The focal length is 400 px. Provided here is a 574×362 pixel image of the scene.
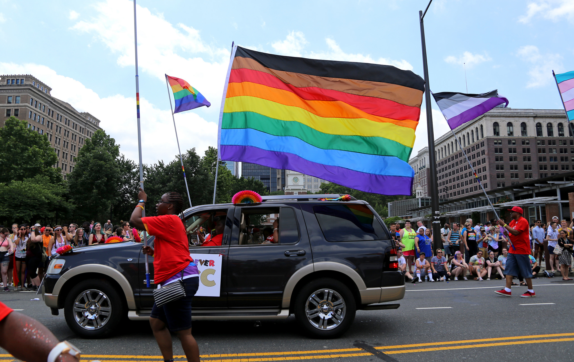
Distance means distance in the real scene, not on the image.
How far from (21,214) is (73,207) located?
5468 millimetres

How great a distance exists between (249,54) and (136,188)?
140 feet

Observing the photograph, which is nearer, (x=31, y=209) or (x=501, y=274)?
(x=501, y=274)

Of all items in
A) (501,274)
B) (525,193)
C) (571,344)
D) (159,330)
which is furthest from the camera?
(525,193)

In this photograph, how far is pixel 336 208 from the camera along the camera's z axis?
597 cm

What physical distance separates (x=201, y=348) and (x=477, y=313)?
4.92 m

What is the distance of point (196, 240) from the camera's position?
604 centimetres

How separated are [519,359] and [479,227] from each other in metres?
12.0

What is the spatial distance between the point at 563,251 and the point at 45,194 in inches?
1681

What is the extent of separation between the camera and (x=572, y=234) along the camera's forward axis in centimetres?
1356

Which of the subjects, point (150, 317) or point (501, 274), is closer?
point (150, 317)

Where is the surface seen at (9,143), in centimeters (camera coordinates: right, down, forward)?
(-3323, -445, 4822)

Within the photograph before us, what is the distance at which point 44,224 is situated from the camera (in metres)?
44.4

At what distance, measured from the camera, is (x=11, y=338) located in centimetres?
159

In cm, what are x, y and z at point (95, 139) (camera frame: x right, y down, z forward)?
(-2441, -524, 5131)

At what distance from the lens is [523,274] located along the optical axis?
8.64 meters

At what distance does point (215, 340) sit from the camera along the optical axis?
5.55m

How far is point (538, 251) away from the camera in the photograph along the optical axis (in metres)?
15.5

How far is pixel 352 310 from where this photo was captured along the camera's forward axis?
549cm

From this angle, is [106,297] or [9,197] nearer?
[106,297]

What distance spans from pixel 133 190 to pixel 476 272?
138 ft

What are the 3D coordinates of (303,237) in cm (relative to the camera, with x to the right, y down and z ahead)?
(23, 80, 575)

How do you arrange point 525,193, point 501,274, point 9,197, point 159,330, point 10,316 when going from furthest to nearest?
point 525,193 → point 9,197 → point 501,274 → point 159,330 → point 10,316
